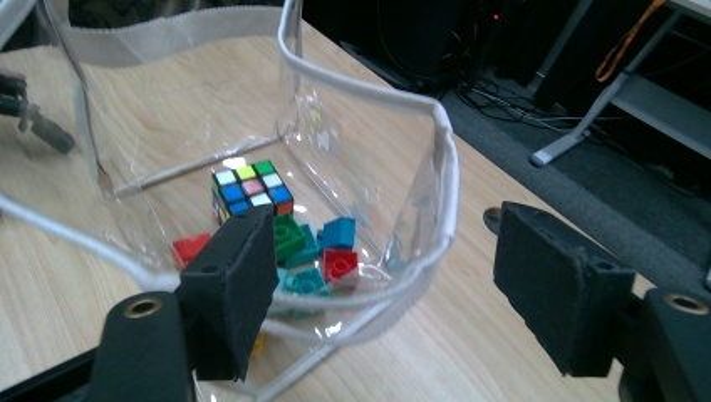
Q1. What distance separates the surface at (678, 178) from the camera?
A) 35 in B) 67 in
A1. B

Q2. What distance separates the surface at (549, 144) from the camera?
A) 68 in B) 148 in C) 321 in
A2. A

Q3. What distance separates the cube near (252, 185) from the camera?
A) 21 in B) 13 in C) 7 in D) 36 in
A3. B

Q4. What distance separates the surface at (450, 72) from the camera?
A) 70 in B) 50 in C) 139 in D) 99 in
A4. A

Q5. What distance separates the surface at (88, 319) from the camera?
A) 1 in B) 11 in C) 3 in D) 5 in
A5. B

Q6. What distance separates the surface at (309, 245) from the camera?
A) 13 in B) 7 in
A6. A

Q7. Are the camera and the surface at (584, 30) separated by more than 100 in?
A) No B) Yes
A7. A

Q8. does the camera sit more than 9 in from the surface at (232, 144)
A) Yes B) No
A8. A

